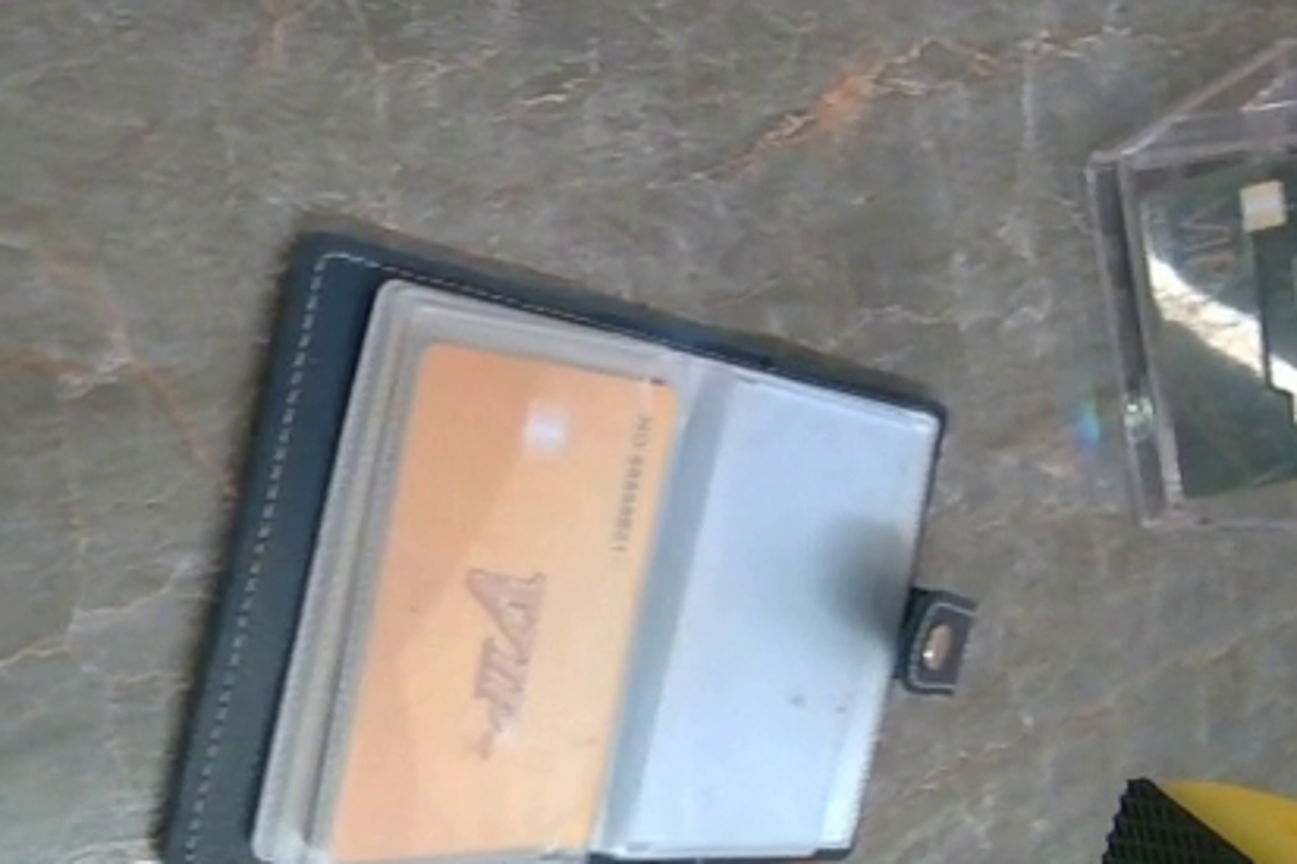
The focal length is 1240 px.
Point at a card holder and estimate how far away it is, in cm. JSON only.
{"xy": [566, 589], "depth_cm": 21.6}
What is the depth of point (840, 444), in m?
0.25
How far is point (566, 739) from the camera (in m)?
0.22
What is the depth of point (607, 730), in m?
0.23
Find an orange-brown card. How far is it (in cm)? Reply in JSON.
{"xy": [504, 620], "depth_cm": 20.9}
